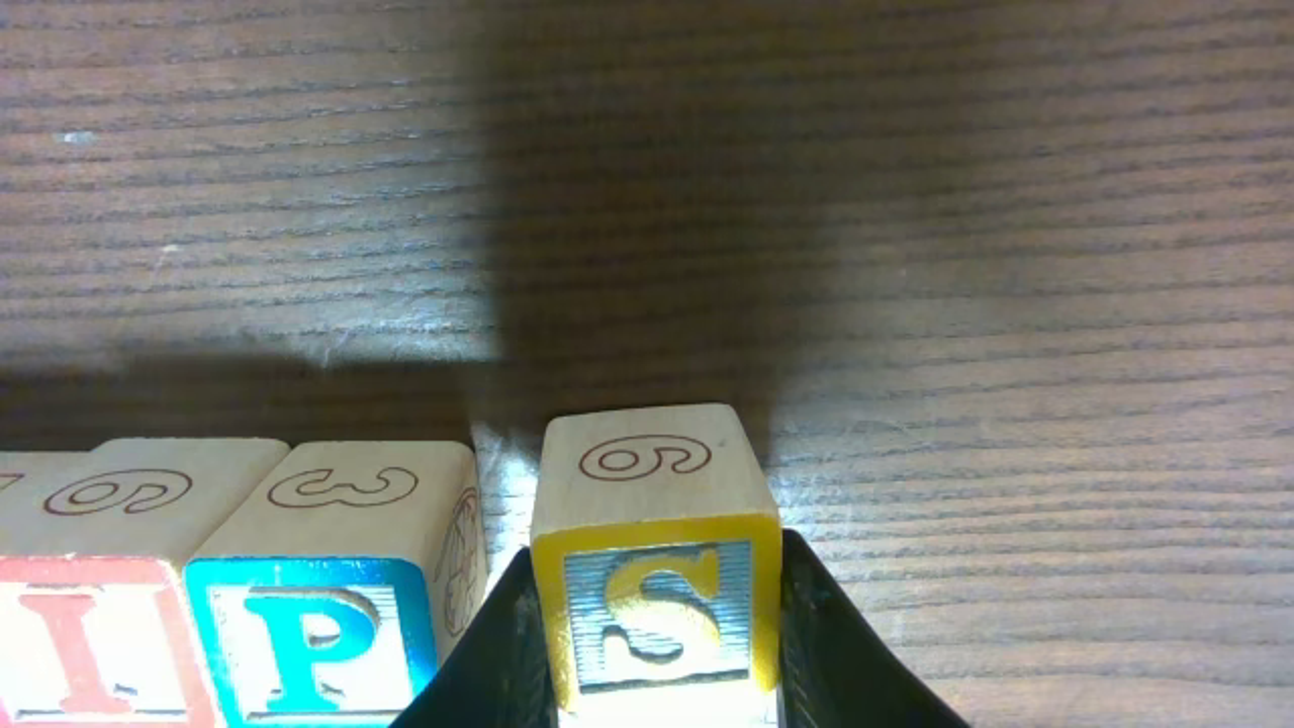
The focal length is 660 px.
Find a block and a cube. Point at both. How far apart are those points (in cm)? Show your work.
Block: at (334, 579), depth ~ 7.9 cm
Cube: at (654, 526), depth ~ 7.7 cm
Offset in the image plane ~ 3.9 cm
Depth offset = 7.9 - 7.7 = 0.2 cm
Distance = sqrt(offset in the image plane**2 + depth offset**2) = sqrt(3.9**2 + 0.2**2) = 3.9 cm
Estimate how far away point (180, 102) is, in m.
0.087
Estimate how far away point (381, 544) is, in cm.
8.1
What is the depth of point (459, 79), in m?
0.087
